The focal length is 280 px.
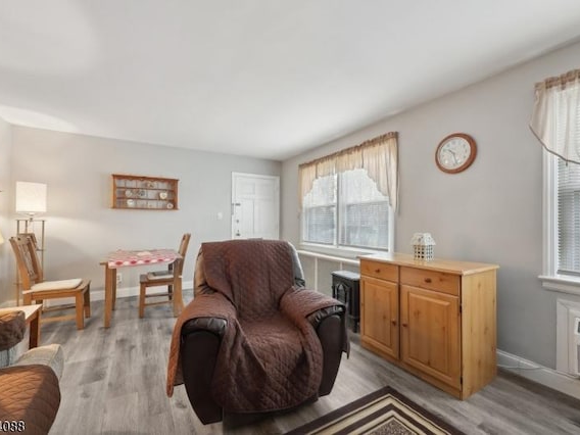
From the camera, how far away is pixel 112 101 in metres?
2.85

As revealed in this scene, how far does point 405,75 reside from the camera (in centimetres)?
224

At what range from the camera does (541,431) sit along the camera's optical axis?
1.49 meters

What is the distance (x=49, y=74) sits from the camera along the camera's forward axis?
2.31m

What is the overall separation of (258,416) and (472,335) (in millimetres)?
1478

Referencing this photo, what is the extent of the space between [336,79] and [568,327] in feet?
8.06

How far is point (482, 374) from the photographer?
189 centimetres

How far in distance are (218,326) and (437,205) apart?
7.43 feet

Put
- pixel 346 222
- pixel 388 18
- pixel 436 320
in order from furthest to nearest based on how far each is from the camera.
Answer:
pixel 346 222 → pixel 436 320 → pixel 388 18

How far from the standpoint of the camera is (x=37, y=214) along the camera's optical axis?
3760mm

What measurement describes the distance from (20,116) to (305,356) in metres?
4.22

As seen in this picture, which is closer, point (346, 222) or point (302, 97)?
point (302, 97)

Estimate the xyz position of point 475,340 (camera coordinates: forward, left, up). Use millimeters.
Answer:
(1850, -1266, -839)

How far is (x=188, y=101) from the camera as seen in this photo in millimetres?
2820

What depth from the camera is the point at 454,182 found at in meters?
2.50

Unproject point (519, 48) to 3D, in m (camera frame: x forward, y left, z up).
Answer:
(1.87, -1.59, 1.17)

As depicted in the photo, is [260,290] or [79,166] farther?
[79,166]

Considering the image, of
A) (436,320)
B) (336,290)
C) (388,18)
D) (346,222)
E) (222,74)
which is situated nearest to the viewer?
(388,18)

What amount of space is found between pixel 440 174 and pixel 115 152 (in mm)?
4362

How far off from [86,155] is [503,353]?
210 inches

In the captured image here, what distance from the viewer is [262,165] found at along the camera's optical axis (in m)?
5.31

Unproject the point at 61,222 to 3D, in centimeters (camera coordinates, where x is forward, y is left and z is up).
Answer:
(388, 314, -6)

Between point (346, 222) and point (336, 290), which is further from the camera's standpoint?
point (346, 222)
